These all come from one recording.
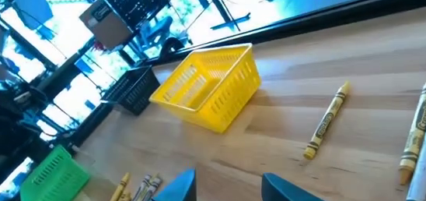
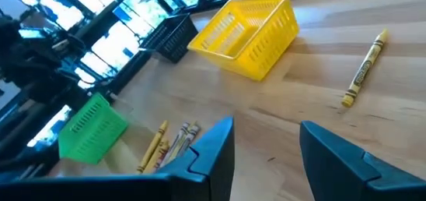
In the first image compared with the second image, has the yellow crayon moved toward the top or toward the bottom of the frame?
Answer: toward the bottom
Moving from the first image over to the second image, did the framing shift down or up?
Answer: down
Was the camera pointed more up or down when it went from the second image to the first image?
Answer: up
